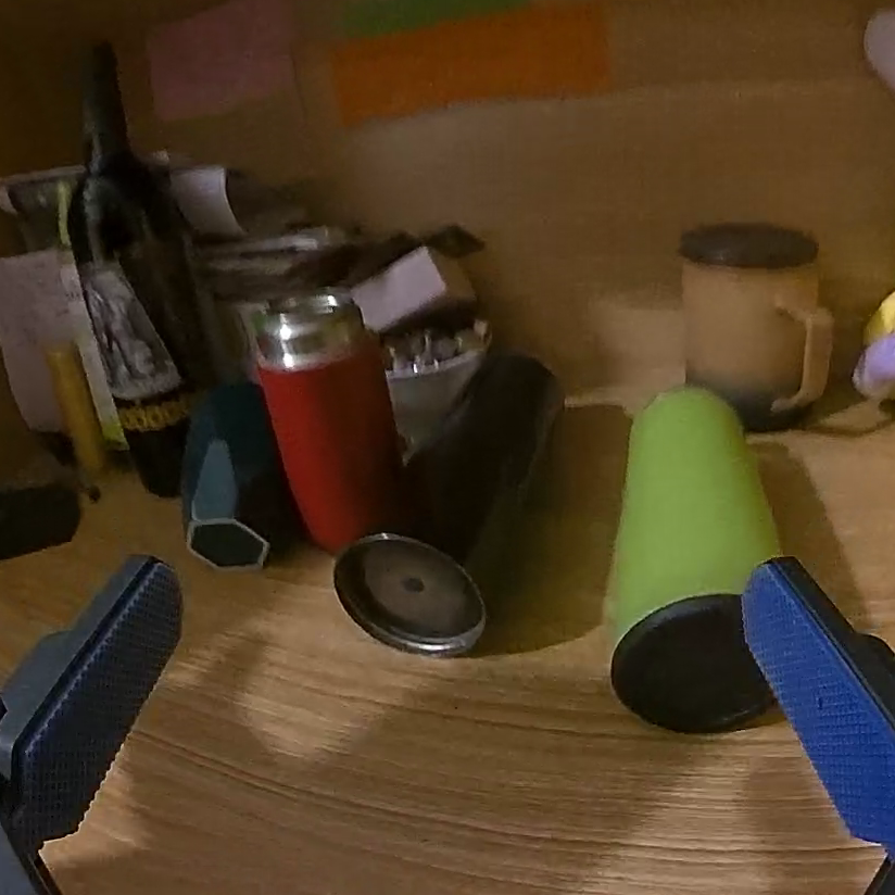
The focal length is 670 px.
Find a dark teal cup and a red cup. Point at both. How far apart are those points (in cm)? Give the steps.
Dark teal cup: pixel (228, 493), depth ≈ 31.5 cm
Red cup: pixel (331, 428), depth ≈ 30.9 cm
Offset in the image plane ≈ 6.5 cm
Depth offset = 31.5 - 30.9 = 0.6 cm
Straight-line distance = √(offset in the image plane² + depth offset²) = √(6.5² + 0.6²) = 6.5 cm
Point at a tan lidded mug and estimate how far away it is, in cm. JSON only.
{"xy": [755, 330], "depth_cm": 35.7}
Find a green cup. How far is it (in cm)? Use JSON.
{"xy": [690, 526], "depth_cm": 22.0}
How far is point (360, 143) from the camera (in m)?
0.487
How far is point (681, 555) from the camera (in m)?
0.207
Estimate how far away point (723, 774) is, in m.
0.183
